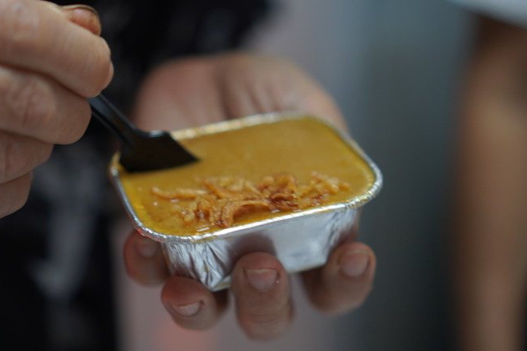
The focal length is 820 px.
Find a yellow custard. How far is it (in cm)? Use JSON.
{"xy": [249, 165], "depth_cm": 27.7}
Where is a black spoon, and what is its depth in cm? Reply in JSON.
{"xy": [139, 141], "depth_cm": 27.2}
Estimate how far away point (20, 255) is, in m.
0.351
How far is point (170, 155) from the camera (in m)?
0.277
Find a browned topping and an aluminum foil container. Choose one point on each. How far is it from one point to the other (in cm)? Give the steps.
Browned topping: at (248, 197), depth ≈ 25.2 cm
Aluminum foil container: at (261, 235), depth ≈ 24.8 cm
Difference across the image ≈ 1.2 cm
Depth difference = 25.2 - 24.8 = 0.4 cm
Straight-line distance = √(difference across the image² + depth difference²) = √(1.2² + 0.4²) = 1.3 cm
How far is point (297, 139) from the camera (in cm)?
29.0
